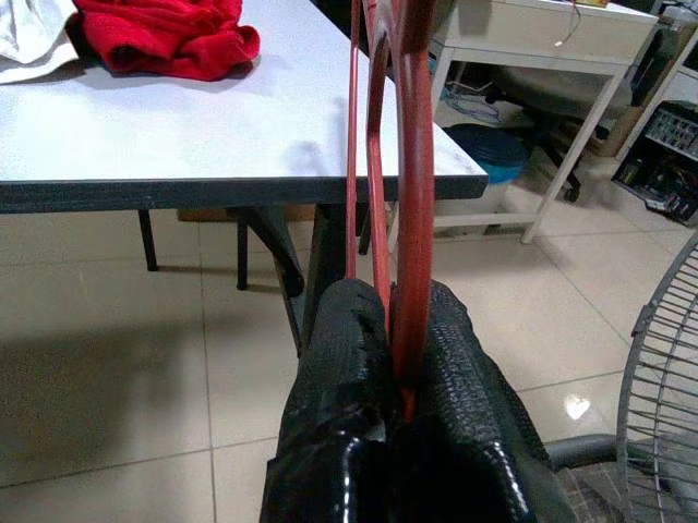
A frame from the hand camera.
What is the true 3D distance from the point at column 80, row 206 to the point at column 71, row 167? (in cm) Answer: about 1.9 cm
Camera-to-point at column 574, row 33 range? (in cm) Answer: about 101.0 cm
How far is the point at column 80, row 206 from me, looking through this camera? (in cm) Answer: about 20.6 cm
